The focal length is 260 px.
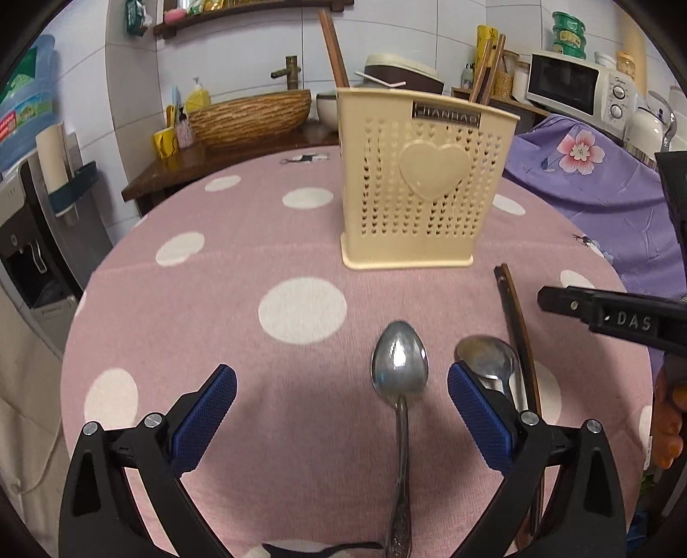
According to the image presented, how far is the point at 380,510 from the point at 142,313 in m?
0.26

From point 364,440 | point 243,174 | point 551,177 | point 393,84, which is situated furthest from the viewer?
point 393,84

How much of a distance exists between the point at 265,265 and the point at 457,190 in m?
0.19

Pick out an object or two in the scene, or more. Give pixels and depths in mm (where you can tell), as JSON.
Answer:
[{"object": "woven basin", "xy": [253, 114], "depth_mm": 533}, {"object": "table", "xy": [215, 301], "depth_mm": 215}, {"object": "microwave", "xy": [571, 84]}]

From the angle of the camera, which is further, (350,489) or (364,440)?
(364,440)

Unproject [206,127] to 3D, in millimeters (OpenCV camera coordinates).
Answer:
(-367, -434, 539)

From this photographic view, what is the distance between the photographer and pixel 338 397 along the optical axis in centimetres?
15.7

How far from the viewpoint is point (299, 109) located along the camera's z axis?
61.2cm

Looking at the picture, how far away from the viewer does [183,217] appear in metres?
0.34

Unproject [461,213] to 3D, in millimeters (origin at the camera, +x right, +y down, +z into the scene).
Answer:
(103, -66, 206)

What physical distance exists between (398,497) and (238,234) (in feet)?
0.98

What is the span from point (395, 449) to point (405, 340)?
0.227 feet

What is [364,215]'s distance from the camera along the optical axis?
8.04 inches

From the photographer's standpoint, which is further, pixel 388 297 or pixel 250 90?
pixel 250 90

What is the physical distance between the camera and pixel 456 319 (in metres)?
0.20

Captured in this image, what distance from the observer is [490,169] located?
0.17 m

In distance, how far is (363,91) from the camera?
0.429ft

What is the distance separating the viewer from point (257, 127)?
56.9cm
